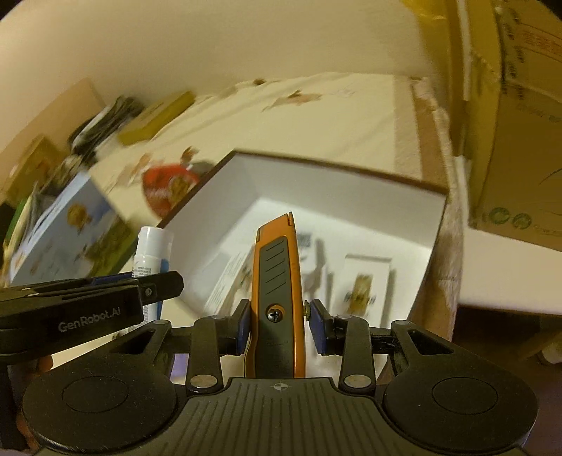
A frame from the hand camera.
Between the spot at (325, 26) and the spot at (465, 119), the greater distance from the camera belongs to the spot at (325, 26).
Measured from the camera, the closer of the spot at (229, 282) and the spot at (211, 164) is the spot at (229, 282).
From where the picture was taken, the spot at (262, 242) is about 0.155 m away.
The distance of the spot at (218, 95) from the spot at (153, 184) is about 0.736 m.
